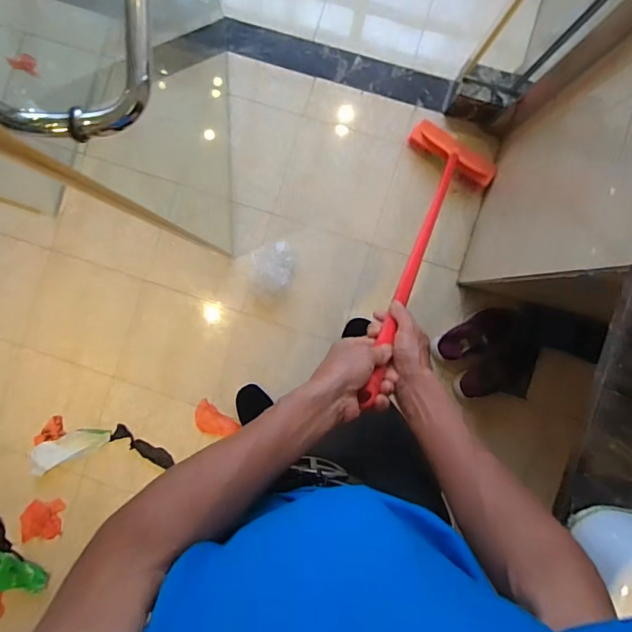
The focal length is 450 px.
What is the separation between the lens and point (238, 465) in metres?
0.388

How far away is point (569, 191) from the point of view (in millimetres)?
905

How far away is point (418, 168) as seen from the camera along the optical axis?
1.231 metres

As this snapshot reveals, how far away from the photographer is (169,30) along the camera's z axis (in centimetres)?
112.2

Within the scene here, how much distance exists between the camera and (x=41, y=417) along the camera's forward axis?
121.4 centimetres

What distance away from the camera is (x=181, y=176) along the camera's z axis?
124.8 cm

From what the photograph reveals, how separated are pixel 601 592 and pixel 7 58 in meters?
1.650

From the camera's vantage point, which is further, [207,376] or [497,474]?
[207,376]

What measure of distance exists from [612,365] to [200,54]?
1222 millimetres

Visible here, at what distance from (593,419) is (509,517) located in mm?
234

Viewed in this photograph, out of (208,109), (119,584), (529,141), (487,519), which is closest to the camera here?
(119,584)

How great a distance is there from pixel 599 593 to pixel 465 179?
103.5cm

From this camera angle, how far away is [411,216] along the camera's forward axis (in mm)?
1239

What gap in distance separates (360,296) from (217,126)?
627 mm

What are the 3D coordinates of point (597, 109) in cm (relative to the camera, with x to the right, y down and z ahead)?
(51.8, -38.4, 84.7)

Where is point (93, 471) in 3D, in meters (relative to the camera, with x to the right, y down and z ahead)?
(-0.608, 0.420, 1.208)

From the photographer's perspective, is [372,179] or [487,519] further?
[372,179]

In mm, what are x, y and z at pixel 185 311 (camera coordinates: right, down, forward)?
(-380, -15, 1268)

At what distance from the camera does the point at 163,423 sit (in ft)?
4.105

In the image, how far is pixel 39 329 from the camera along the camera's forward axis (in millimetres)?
1242

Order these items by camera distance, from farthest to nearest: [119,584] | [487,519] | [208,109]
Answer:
[208,109] > [487,519] > [119,584]

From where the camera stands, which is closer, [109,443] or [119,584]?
[119,584]

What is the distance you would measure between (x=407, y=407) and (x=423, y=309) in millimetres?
765
